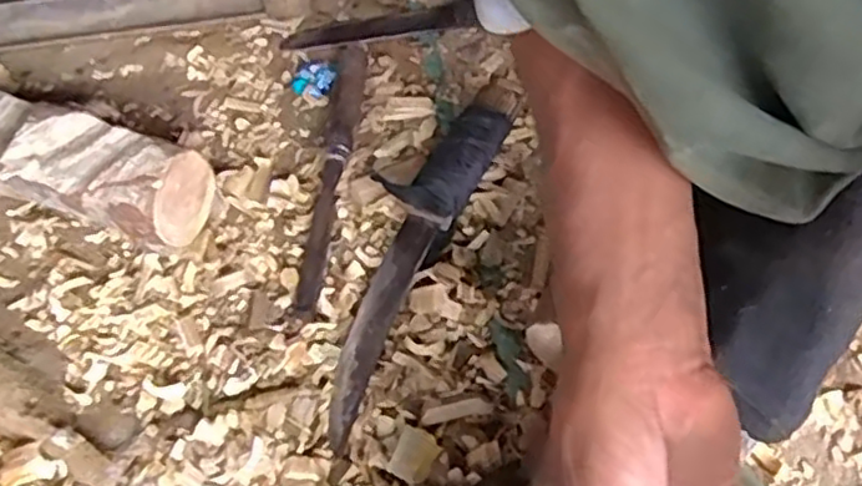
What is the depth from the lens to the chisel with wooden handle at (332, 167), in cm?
60.7
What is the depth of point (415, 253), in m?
0.550
